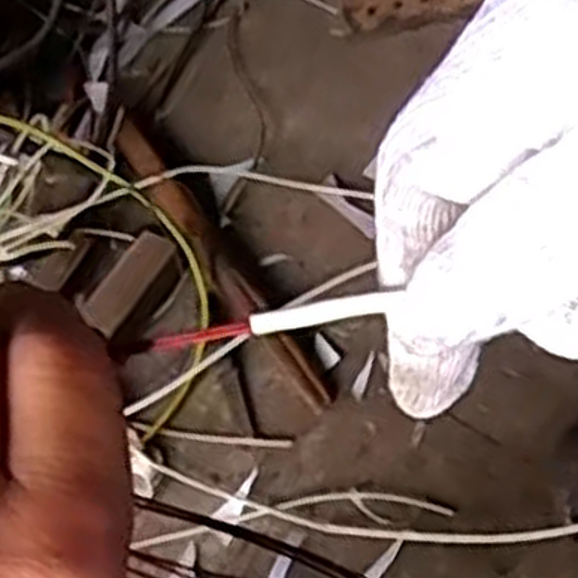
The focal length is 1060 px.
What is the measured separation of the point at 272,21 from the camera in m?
1.20

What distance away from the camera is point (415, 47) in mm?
1134

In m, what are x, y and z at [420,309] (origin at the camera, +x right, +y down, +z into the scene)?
(0.028, 0.004, 0.219)

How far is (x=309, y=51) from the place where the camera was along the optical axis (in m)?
1.17

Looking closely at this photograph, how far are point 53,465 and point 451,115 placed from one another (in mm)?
103

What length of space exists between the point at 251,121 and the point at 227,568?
0.48 metres

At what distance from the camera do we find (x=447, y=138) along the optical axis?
218mm

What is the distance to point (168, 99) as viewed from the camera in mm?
1168

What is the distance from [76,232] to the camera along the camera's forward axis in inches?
41.30

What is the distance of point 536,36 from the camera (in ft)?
0.67

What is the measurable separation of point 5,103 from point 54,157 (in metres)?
0.07

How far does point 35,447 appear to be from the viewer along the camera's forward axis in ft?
0.67

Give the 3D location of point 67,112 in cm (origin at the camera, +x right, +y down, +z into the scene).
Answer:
(-23.3, -19.0, 117.6)

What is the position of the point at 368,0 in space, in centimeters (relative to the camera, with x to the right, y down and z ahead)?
(8.5, -30.8, 112.3)

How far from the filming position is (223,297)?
1013 millimetres

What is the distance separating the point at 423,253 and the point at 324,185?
2.795ft

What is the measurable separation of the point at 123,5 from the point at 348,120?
0.34m
